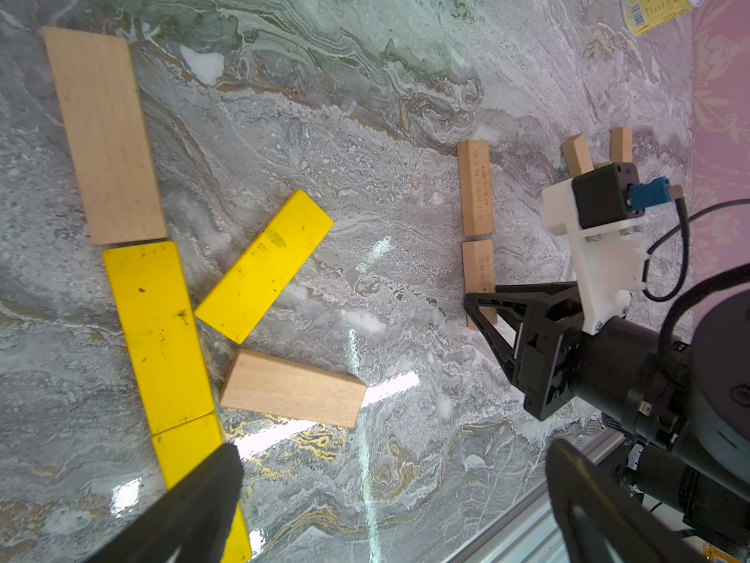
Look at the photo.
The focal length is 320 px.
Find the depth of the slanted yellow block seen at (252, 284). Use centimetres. 18.3 centimetres
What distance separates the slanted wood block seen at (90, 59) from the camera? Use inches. 5.6 inches
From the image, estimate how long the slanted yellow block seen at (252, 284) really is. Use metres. 0.089 metres
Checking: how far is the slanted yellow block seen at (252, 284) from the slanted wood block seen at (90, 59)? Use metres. 0.119 metres
